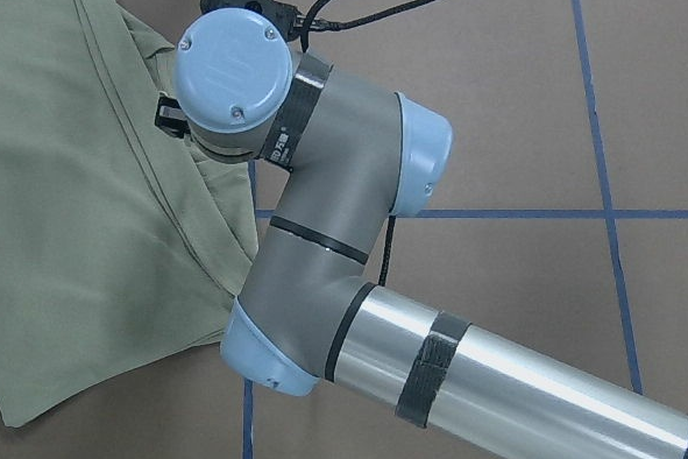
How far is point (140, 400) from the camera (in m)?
0.825
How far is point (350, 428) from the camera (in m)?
0.818
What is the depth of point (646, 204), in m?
0.903
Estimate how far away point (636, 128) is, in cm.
94.1
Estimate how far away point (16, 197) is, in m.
0.892
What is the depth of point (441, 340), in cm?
52.4
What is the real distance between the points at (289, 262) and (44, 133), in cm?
47.7
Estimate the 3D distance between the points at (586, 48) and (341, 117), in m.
0.584
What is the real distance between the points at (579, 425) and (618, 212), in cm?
48.7
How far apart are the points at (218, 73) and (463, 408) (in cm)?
26.3
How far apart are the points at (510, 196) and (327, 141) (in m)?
0.431
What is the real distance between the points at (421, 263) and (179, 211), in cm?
27.0
